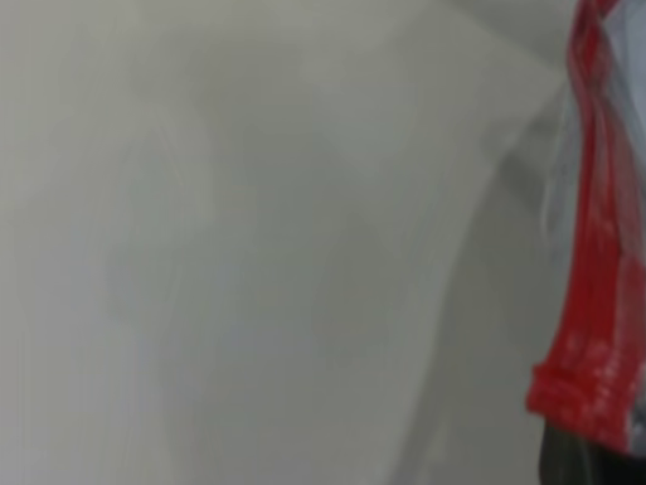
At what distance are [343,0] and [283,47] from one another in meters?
0.034

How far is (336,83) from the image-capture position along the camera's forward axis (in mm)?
323

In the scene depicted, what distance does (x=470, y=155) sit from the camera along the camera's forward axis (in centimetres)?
30.6

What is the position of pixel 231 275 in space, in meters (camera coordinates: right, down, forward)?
(-0.035, 0.013, 0.296)

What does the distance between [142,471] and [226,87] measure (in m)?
0.158

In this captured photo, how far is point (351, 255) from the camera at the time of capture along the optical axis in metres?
0.294

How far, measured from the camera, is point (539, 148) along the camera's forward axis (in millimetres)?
306

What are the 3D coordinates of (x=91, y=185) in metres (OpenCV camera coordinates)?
(-0.094, -0.023, 0.316)

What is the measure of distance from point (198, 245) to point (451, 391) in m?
0.112

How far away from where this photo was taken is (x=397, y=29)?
33.1 centimetres

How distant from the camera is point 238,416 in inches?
10.85

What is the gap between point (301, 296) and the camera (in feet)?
0.951

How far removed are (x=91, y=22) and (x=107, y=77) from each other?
0.101ft

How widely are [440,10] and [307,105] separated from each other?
0.071m

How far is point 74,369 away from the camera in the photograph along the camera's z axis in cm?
28.9

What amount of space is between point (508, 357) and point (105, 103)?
0.639 ft

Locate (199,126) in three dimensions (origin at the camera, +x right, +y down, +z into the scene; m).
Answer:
(-0.051, -0.048, 0.322)

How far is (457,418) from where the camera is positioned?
0.271 meters
